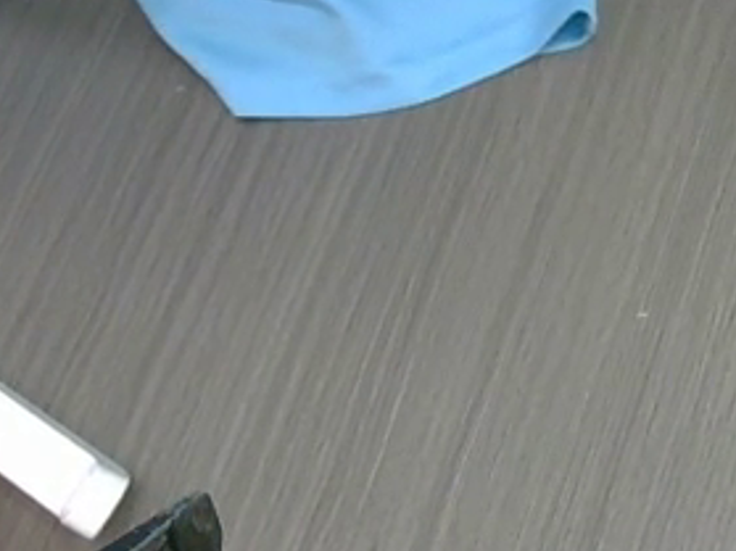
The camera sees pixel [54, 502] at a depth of 453 millimeters.
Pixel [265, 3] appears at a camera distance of 531 millimeters.
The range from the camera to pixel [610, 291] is 428 millimeters.
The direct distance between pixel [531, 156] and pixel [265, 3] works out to 157 millimeters.
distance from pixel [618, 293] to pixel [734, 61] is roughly 119 millimeters
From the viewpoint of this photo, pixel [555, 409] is 416 millimeters away.
